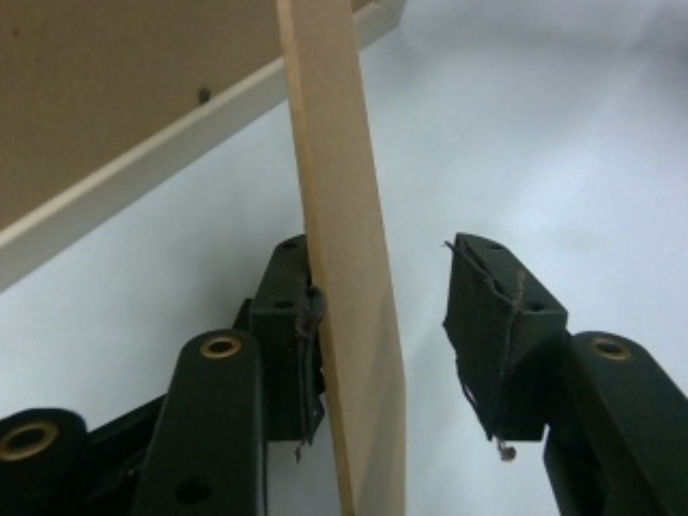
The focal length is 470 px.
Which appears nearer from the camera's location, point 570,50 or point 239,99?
point 239,99

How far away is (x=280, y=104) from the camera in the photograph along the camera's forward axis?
217mm

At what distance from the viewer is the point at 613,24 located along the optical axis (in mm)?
259

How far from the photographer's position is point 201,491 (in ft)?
0.16

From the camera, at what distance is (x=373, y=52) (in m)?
0.24

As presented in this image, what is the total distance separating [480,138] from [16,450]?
0.662ft

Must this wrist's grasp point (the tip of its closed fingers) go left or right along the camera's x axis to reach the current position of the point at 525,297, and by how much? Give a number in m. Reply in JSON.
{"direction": "right", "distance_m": 0.020}

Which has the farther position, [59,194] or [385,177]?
[385,177]

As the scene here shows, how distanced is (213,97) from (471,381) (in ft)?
0.51

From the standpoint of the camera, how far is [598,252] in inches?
7.24

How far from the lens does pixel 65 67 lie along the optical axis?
0.13 metres

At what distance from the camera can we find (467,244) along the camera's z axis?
0.10 metres

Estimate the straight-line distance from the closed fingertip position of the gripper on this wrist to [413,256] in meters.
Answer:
0.07

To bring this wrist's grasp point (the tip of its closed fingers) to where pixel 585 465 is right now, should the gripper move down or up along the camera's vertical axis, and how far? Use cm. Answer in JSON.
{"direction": "down", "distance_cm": 2.1}

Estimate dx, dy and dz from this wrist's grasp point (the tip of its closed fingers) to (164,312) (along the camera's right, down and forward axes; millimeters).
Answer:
(-73, 12, 50)

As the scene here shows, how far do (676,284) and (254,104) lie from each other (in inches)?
7.32

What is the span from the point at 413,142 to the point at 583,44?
0.12 m

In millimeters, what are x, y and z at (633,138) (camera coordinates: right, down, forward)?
(135, -56, 216)

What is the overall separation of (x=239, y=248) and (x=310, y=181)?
0.10 metres

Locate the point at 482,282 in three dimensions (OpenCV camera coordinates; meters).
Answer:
(0.025, 0.004, 0.084)

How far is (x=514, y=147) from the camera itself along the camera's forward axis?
0.21 meters

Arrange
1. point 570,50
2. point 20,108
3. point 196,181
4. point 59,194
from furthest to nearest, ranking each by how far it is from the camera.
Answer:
point 570,50
point 196,181
point 59,194
point 20,108

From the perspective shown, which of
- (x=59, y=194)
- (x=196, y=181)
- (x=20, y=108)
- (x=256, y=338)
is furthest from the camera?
(x=196, y=181)

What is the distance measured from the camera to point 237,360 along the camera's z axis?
0.07m

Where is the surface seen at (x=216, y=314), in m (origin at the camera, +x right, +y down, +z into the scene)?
(-0.045, 0.020, 0.164)

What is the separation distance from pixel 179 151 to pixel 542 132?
162 millimetres

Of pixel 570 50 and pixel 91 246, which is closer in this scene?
pixel 91 246
